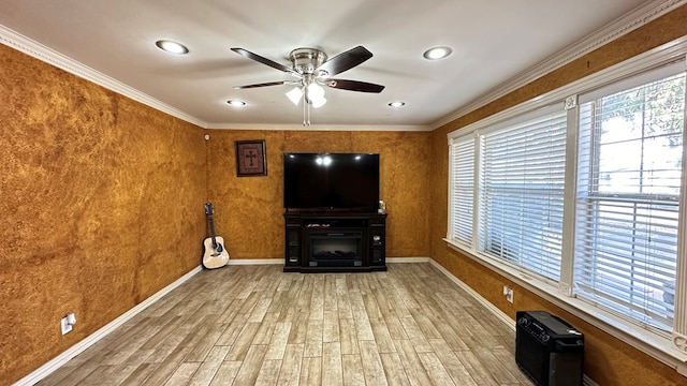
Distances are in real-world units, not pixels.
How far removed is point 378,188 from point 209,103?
2754 mm

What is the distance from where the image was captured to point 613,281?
1764 millimetres

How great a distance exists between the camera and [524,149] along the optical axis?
2588mm

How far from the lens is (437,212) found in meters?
4.59

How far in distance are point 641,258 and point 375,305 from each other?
2315 mm

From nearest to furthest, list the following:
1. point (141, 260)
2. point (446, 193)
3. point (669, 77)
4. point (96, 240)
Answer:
point (669, 77) → point (96, 240) → point (141, 260) → point (446, 193)

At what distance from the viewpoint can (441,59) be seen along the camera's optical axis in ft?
7.14

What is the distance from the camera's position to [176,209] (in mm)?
3756

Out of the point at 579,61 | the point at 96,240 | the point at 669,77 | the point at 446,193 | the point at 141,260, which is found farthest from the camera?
the point at 446,193

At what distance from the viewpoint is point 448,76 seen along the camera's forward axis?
99.9 inches

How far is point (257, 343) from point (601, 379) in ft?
8.35

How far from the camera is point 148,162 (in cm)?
322

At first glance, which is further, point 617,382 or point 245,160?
point 245,160

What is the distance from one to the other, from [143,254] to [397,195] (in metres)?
3.74

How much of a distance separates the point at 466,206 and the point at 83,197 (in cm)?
413

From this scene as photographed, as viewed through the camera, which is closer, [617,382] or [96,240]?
[617,382]

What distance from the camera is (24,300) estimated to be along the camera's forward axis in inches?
74.8

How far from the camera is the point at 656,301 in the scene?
154 cm

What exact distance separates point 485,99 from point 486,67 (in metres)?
0.89

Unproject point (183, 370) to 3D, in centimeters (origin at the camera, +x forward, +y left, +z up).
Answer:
(210, 123, -136)

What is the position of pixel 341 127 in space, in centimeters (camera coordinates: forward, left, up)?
(476, 3, 115)

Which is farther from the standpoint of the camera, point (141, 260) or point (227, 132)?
point (227, 132)

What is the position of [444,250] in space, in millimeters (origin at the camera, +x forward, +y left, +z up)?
(4250, -1577, -893)
